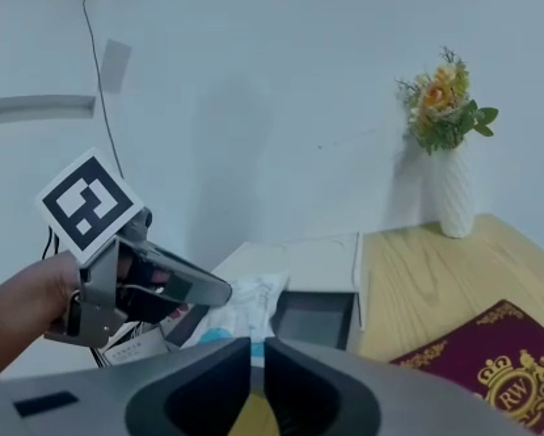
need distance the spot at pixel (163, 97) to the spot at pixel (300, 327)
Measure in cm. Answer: 72.8 centimetres
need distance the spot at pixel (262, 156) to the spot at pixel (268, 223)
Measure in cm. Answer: 18.0 centimetres
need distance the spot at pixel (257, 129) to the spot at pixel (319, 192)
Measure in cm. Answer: 22.1 centimetres
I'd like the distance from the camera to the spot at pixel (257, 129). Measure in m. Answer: 0.488 metres
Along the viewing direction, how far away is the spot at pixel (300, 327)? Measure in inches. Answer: 9.6 inches
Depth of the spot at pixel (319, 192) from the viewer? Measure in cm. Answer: 48.4 centimetres
